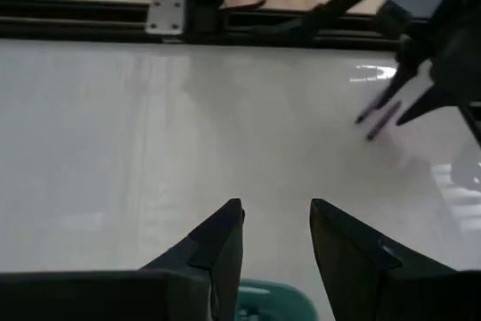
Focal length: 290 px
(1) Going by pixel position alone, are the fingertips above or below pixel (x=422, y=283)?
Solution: above
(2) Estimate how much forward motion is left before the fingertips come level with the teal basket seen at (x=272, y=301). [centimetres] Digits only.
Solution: 8.5
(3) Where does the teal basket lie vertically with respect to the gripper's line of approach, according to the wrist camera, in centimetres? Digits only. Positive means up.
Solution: -13.1
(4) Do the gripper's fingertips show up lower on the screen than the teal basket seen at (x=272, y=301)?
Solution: no
